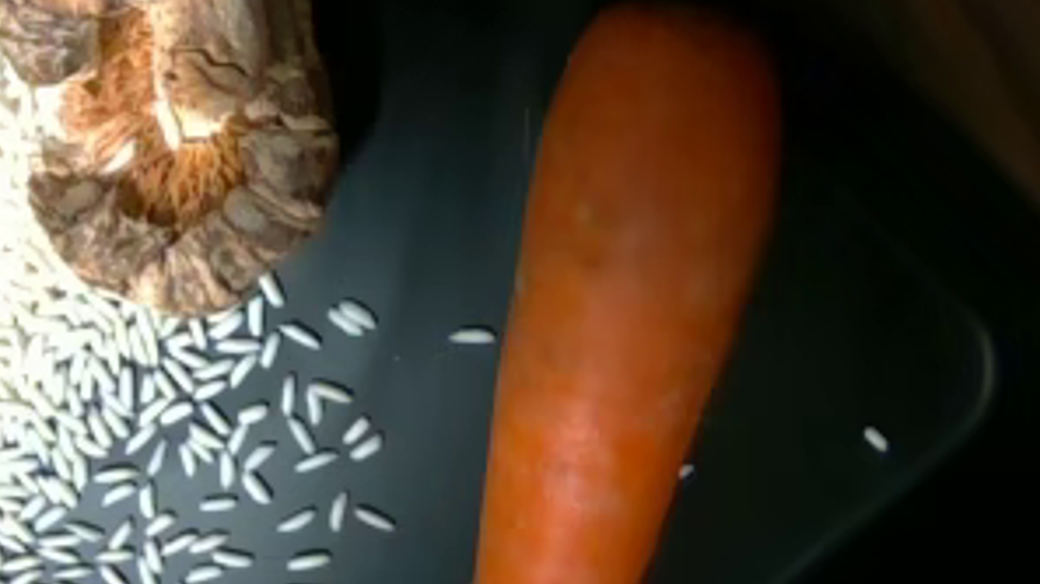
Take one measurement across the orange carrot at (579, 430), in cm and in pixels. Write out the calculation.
True size ≈ 2.6 cm
Opposite edges: (495, 411), (686, 455)
Size in the image = √((686 − 495)² + (455 − 411)²) = 196 px
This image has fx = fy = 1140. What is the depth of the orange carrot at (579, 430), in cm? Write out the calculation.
Depth = focal length × true size ÷ size in the image = 1140 × 2.6 ÷ 196 = 15.1 cm
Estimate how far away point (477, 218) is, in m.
0.171
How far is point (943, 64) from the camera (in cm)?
16.3
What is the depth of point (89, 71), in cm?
14.5
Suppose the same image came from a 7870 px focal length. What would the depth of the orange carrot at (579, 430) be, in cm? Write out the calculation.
Depth = focal length × true size ÷ size in the image = 7870 × 2.6 ÷ 196 = 104.4 cm
